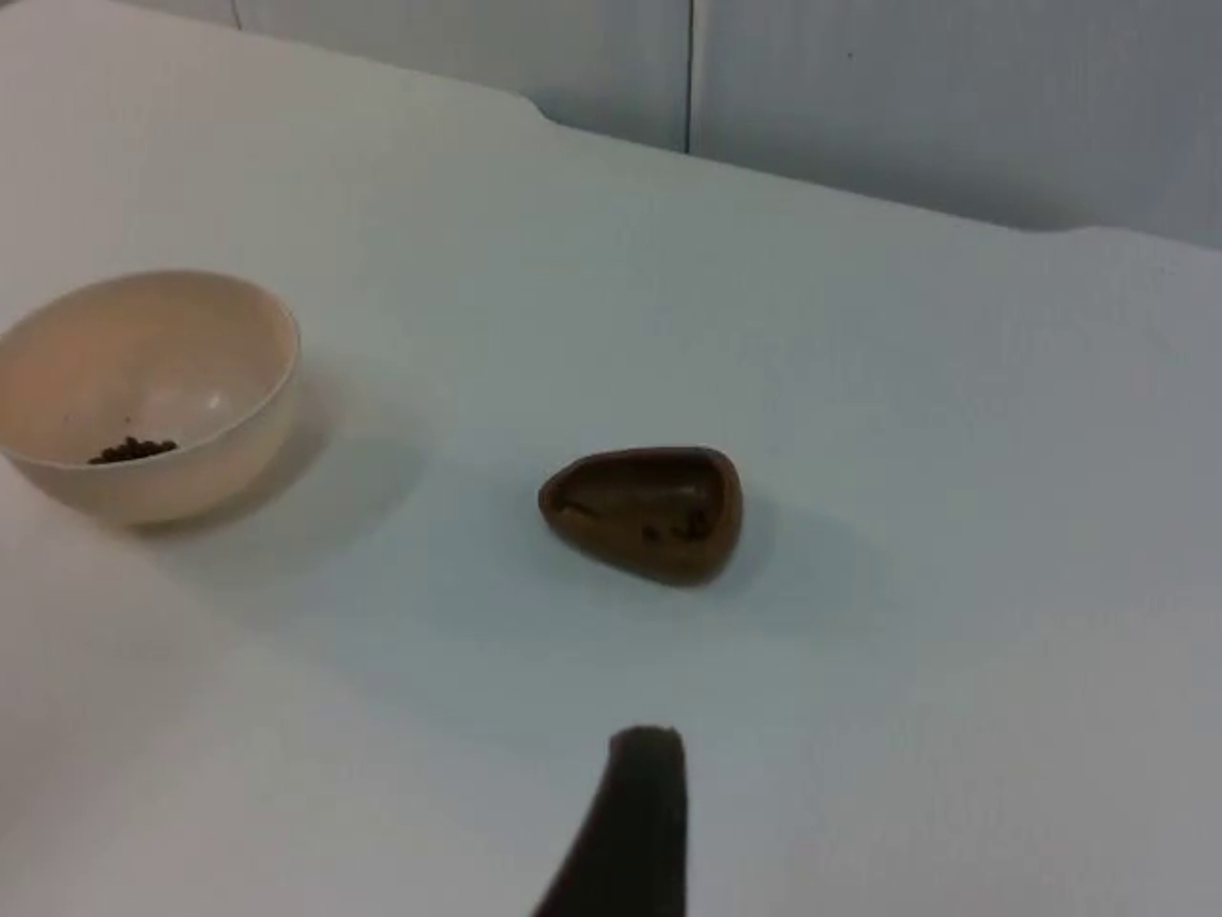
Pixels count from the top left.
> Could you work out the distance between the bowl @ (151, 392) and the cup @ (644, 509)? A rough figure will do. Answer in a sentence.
The direct distance between the bowl and the cup works out to 27 centimeters.
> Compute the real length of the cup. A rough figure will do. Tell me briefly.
At its longest, the cup measures roughly 9 centimeters.
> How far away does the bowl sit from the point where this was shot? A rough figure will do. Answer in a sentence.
In this image, the depth of the bowl is roughly 61 centimeters.
